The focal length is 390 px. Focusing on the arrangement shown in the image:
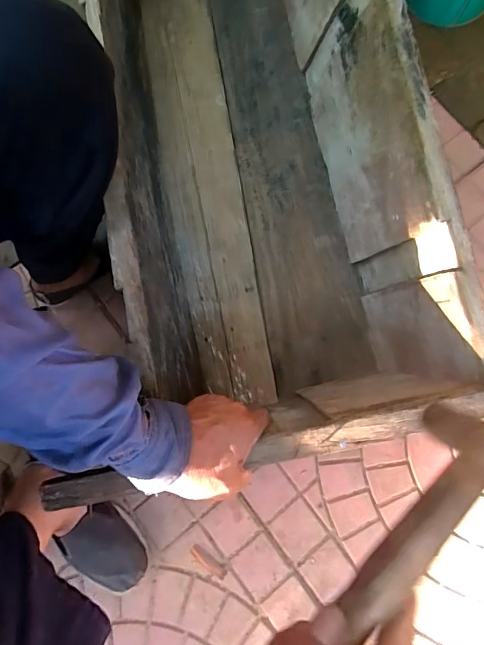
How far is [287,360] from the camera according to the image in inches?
27.89

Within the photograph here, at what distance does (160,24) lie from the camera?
2.467 ft

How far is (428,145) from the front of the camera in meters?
0.464

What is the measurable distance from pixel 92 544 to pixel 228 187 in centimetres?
64.1

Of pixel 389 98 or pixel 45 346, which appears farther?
pixel 389 98

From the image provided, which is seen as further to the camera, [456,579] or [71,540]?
[456,579]

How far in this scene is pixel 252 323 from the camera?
706 mm

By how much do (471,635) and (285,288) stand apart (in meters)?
0.647

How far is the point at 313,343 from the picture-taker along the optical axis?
2.347 feet

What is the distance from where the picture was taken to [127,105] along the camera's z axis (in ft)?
1.679

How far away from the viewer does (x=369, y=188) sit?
0.591 m

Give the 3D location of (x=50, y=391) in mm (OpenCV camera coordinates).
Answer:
(-132, 44, 278)

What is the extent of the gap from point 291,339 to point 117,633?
554mm

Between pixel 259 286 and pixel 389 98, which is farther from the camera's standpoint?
pixel 259 286

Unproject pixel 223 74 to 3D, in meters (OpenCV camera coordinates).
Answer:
(-0.038, -0.520, 0.739)

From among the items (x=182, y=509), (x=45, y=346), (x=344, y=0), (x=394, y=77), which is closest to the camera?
(x=45, y=346)

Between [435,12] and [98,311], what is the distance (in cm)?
97.1

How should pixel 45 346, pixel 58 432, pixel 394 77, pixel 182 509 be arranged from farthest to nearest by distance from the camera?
pixel 182 509 → pixel 394 77 → pixel 58 432 → pixel 45 346

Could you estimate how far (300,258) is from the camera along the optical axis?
0.719 meters

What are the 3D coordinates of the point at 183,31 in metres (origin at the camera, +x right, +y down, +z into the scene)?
(-0.126, -0.631, 0.750)

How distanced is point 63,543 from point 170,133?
739 mm

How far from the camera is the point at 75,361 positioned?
29.0 centimetres

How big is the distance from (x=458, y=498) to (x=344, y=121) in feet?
1.927
